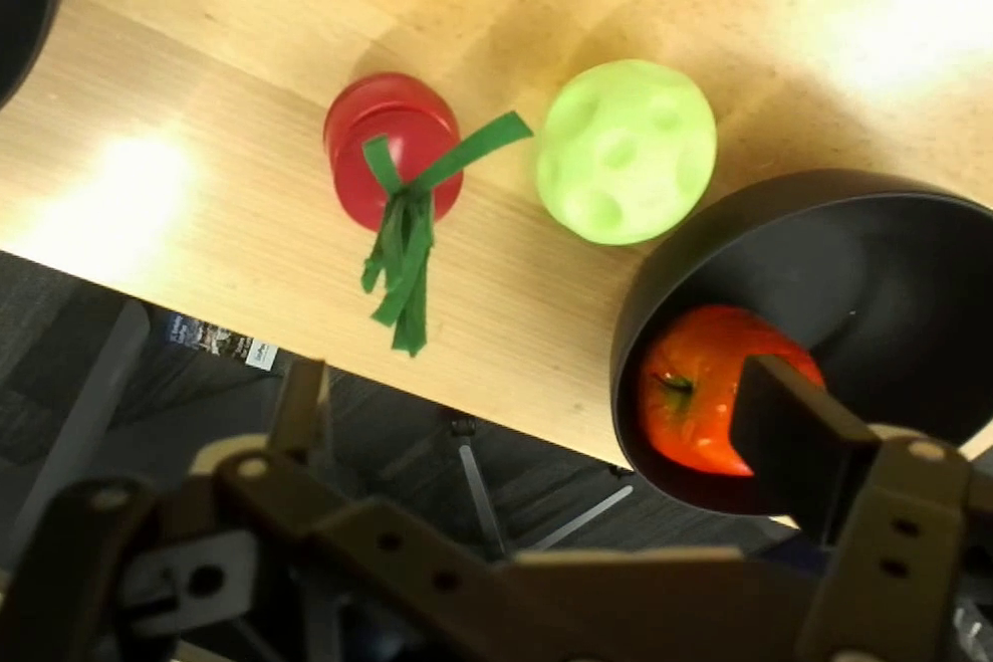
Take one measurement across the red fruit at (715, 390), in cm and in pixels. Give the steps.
Physical size: about 7.2 cm
Edge pixels: (663, 455), (769, 325)
Apparent size = sqrt((769 - 663)^2 + (455 - 325)^2) = 168 px
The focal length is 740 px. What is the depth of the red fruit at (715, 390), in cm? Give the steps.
Distance from the camera = focal length * physical size / apparent size = 740 * 7.2 / 168 = 31.7 cm
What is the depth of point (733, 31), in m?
0.278
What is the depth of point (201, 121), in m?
0.298
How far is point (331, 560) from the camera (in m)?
0.088
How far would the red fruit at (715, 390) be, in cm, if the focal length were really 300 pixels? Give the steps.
Distance from the camera = focal length * physical size / apparent size = 300 * 7.2 / 168 = 12.9 cm
